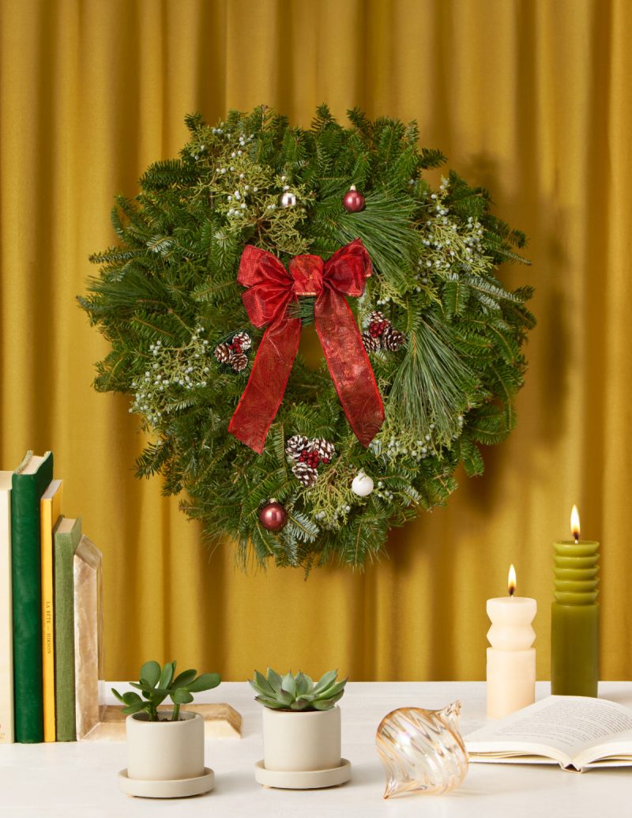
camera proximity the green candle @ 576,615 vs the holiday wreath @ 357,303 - The green candle.
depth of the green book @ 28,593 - 5ft.
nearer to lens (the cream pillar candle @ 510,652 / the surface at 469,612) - The cream pillar candle @ 510,652.
